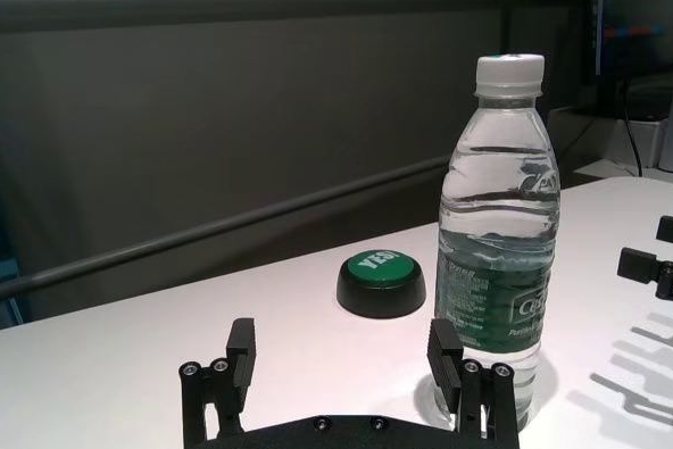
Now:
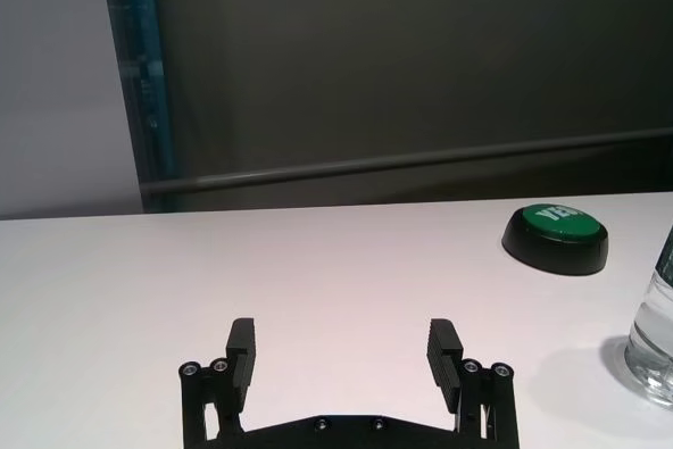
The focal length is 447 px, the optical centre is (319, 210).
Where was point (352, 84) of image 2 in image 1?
[200, 144]
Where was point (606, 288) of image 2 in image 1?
[425, 322]
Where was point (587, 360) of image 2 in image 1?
[404, 406]
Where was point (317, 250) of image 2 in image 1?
[155, 343]
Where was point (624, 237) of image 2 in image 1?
hidden
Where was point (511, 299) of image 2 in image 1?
[341, 356]
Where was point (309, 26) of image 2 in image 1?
[143, 95]
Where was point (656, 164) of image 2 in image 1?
hidden
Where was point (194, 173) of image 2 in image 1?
[41, 262]
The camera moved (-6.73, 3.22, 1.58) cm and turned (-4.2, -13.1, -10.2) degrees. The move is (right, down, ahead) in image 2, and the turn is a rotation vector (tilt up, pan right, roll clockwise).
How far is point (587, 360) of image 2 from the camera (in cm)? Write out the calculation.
Match in image 1: (404, 406)
Lens distortion: small
With the camera's turn undone = (404, 406) rotated by (4.2, 13.1, 10.2) degrees = (476, 400)
Disparity in x = 476 − 587 = -111 px
Pixels from centre = 476 − 319 = 157 px
Depth = (focal length × move right − pixels from centre × move ahead) / disparity = (447 × (-6.73) − 157 × 1.58) / (-111) = (-3008.31 − 248.06) / (-111) = -3256.37 / (-111) = 29.3 cm
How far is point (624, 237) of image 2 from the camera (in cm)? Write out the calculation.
Match in image 1: hidden, so can't triangulate
Depth by eye ≈ 44.3 cm
